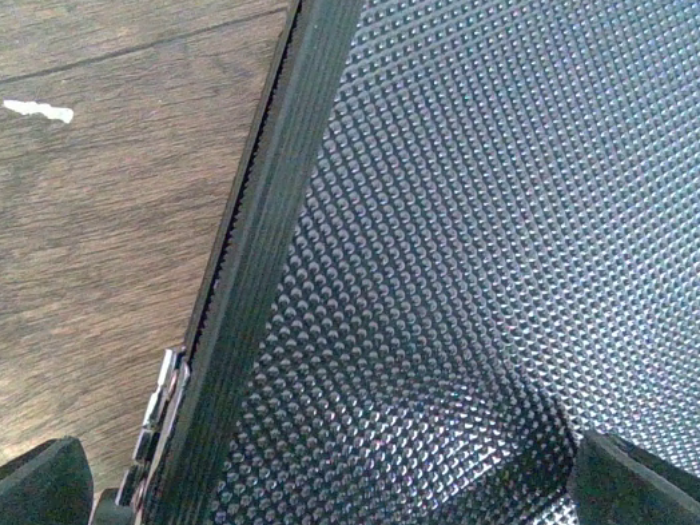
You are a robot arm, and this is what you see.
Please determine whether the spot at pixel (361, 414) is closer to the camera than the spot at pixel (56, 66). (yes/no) Yes
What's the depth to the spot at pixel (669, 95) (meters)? About 0.121 meters.
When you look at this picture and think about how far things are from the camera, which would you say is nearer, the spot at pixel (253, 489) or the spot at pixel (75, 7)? I'd say the spot at pixel (253, 489).
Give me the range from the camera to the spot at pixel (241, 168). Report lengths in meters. Approximately 0.130 meters.
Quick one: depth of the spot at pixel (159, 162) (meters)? The depth is 0.132 meters.
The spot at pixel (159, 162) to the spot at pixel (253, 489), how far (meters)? Straight line: 0.083 meters.
